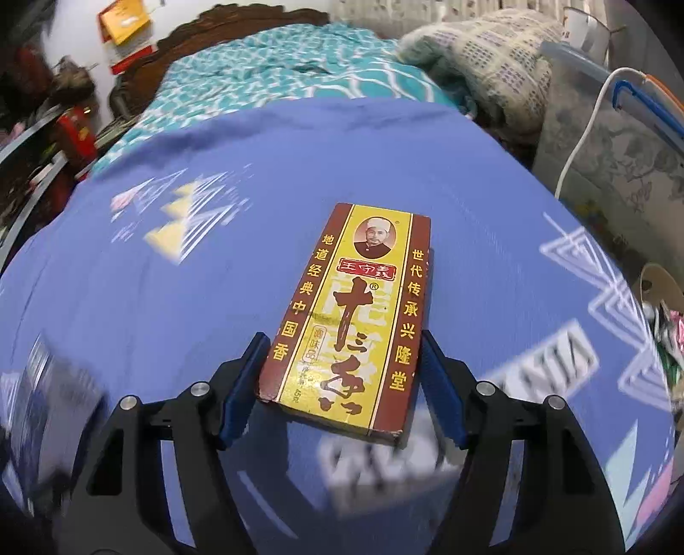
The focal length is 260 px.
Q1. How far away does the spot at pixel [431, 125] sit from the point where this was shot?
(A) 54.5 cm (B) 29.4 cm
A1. B

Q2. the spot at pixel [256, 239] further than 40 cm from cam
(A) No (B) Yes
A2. A

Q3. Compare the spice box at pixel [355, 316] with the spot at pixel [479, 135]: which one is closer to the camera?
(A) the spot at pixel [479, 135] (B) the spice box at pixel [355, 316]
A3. B

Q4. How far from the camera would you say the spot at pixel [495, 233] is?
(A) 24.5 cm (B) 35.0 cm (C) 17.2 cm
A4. C

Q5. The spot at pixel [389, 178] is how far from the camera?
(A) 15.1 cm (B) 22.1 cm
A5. B

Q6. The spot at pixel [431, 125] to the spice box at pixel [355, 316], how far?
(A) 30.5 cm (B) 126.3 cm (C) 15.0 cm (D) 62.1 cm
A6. A

